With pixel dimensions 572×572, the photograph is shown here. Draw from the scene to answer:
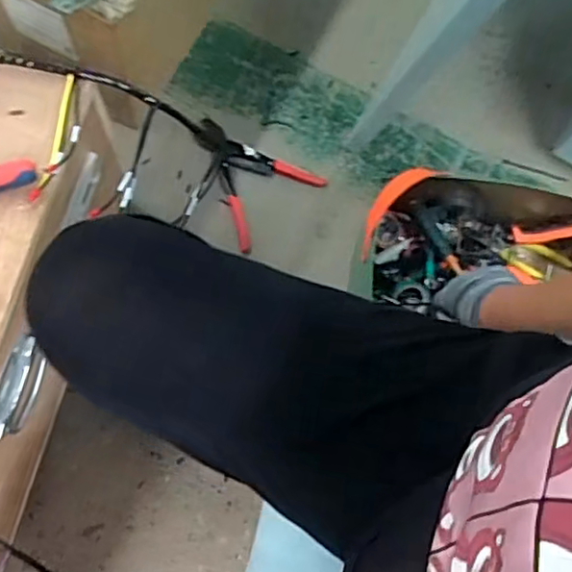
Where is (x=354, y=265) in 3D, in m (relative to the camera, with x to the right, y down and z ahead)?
(0.087, -0.025, 0.868)

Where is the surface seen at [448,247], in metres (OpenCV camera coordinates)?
(0.209, -0.048, 0.860)

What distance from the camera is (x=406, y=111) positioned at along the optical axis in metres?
0.932

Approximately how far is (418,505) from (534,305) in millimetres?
276

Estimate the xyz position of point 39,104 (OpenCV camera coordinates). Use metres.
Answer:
(-0.231, -0.168, 0.563)

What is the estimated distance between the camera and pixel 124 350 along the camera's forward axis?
385 millimetres

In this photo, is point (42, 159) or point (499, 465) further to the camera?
point (42, 159)

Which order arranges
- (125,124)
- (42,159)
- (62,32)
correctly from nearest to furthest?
(42,159) < (62,32) < (125,124)

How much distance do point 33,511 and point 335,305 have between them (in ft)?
1.806

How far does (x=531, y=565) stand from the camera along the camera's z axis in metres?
0.221

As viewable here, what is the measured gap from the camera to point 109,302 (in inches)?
15.22

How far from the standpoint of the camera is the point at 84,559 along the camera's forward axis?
0.742 metres

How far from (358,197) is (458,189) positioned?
0.150 m

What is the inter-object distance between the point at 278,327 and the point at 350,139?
1.892ft

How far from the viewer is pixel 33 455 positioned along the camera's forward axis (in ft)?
2.121

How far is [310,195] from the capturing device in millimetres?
901

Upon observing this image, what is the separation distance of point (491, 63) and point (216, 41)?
1.342 ft

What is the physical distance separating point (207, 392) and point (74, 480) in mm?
465

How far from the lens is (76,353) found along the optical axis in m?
0.383

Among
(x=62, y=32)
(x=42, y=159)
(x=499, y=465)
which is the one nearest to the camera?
(x=499, y=465)

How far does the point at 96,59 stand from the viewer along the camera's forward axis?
770 millimetres

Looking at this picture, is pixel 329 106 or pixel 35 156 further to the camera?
pixel 329 106
